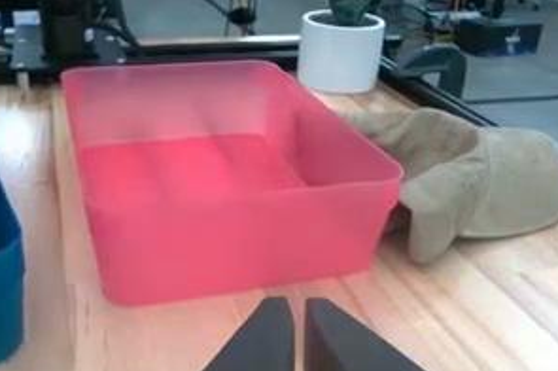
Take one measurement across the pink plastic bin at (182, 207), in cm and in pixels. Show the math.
Real span ≈ 21.8 cm
Edges: (84, 191), (372, 147)
Apparent span = √((372 − 84)² + (191 − 147)²) = 291 px
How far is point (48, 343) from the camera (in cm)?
32.6
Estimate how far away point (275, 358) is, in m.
0.079
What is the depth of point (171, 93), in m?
0.547
